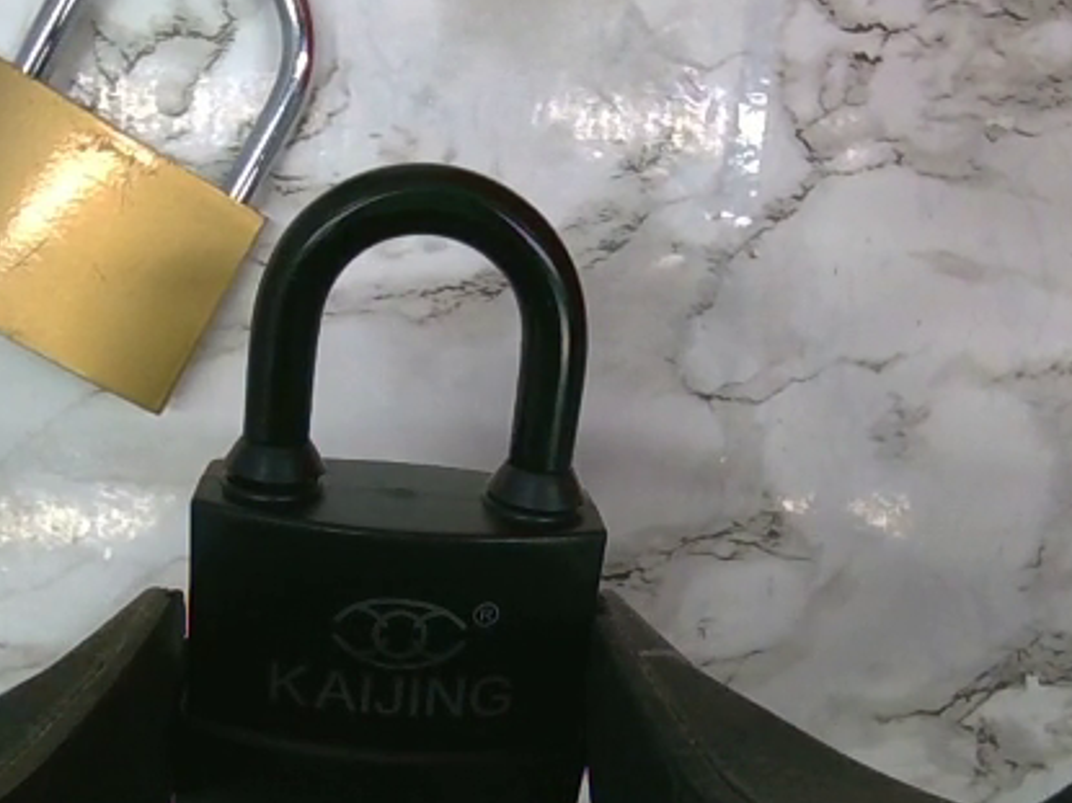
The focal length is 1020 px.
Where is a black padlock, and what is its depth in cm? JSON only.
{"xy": [391, 615], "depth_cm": 12.4}
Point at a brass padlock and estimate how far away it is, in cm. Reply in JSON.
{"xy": [47, 223], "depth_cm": 21.0}
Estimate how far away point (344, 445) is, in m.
0.245
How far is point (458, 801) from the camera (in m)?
0.131
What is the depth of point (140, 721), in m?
0.113
